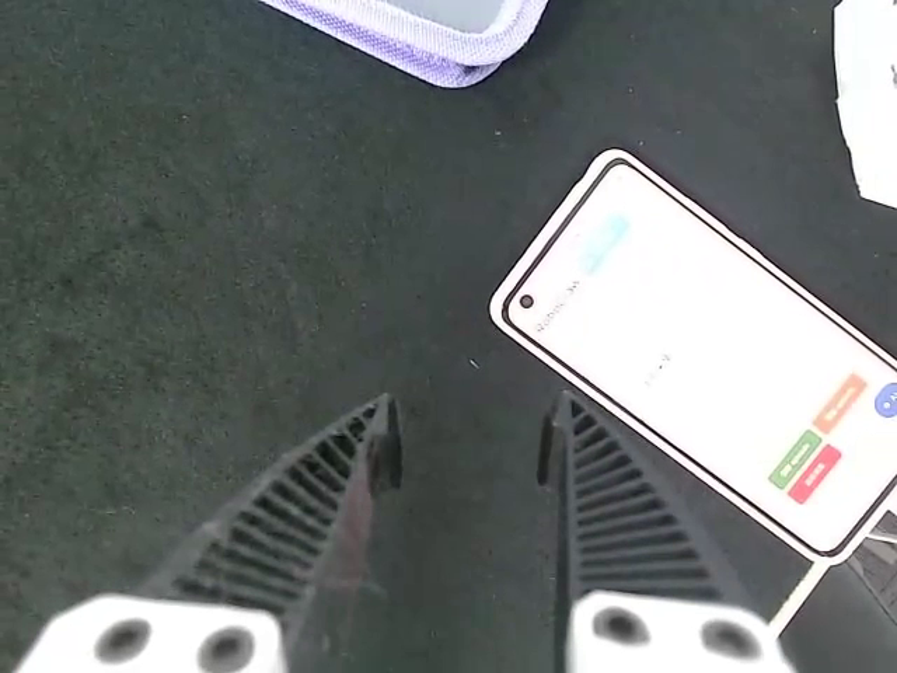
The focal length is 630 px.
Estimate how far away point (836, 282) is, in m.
0.236
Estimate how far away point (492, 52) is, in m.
0.230
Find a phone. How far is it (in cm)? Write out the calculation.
Position in the image: (701, 407)
Opposite edges: (657, 445), (785, 273)
Size in the image = sqrt((785 - 657)^2 + (445 - 273)^2) = 214 px
Actual size ≈ 7.9 cm
Depth = focal length * actual size / size in the image = 630 * 7.9 / 214 = 23.3 cm
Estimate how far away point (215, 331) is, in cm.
23.7
